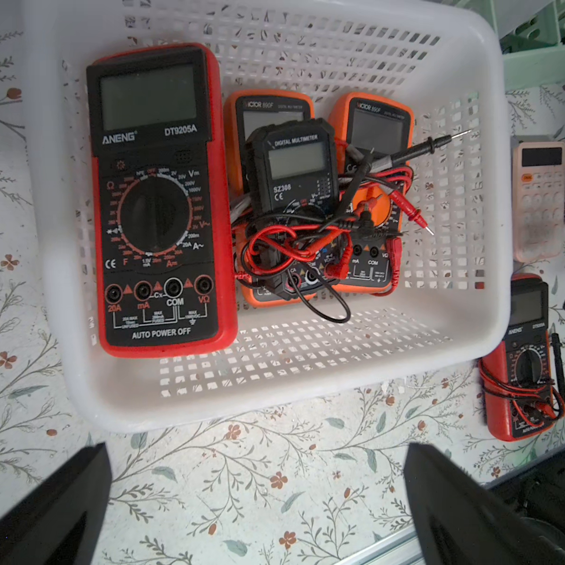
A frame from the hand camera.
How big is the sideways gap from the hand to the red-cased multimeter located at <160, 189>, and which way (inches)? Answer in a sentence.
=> Centering the tool tip on the red-cased multimeter located at <160, 189> calls for a sideways translation of 2.2 inches left.
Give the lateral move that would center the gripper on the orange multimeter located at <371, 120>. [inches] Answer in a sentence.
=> The TCP must translate sideways to align with the orange multimeter located at <371, 120>, by 4.4 inches right.
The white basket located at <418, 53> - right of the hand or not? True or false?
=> true
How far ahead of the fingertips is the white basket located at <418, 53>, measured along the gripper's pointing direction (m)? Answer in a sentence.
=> Moving straight along its axis, the tool tip reaches the level of the white basket located at <418, 53> after 0.265 meters.
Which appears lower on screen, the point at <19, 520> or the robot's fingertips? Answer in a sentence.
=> In the camera image, the point at <19, 520> appears lower than the robot's fingertips.
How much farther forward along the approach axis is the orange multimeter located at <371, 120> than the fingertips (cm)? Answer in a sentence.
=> Looking down the gripper's axis, the fingertips are behind the orange multimeter located at <371, 120> by 26.8 centimeters.
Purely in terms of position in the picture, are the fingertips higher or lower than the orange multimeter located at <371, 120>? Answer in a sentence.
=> In the picture, the fingertips appear lower than the orange multimeter located at <371, 120>.
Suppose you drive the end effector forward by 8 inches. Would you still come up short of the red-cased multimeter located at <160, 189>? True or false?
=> false
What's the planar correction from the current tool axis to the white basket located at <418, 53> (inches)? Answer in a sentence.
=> To line the gripper up with the white basket located at <418, 53> in its own frame, it should move 5.6 inches right and 5.1 inches up.
